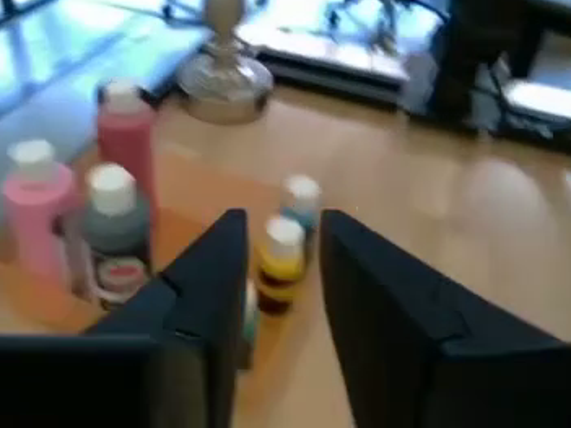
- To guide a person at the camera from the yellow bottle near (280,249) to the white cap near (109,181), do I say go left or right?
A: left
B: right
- A
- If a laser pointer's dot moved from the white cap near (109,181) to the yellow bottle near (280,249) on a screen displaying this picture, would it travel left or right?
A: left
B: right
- B
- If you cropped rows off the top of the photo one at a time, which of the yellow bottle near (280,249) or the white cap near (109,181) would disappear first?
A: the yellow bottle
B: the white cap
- B
